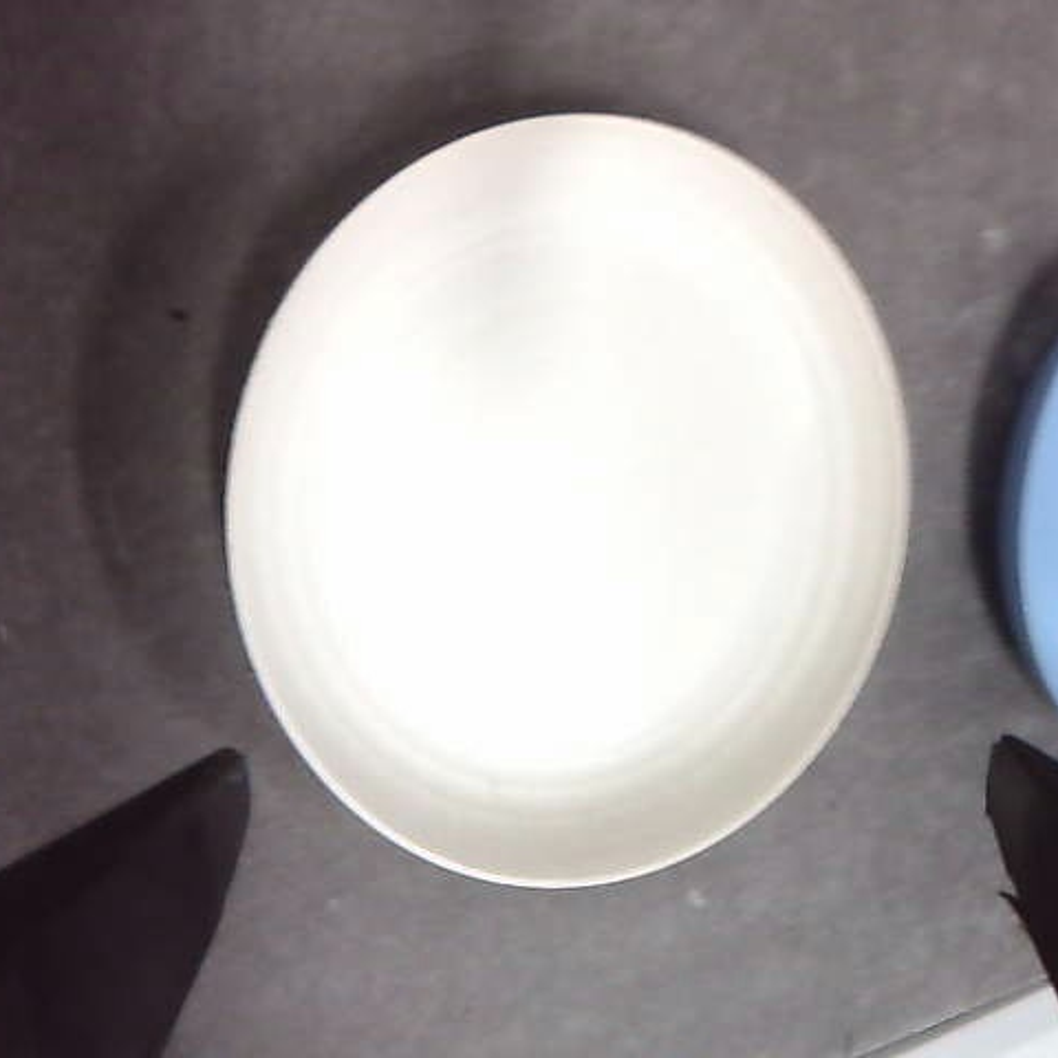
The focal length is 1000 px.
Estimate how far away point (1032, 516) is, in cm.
37.4
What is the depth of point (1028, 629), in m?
0.362
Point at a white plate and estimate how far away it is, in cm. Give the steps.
Location: (569, 474)
Opposite edges: (567, 115), (567, 884)
Span in pixels = 884 − 115 = 769 px
Physical span ≈ 19.8 cm
Depth = focal length × physical span ÷ span in pixels = 1000 × 19.8 ÷ 769 = 25.7 cm
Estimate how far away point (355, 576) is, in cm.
25.1
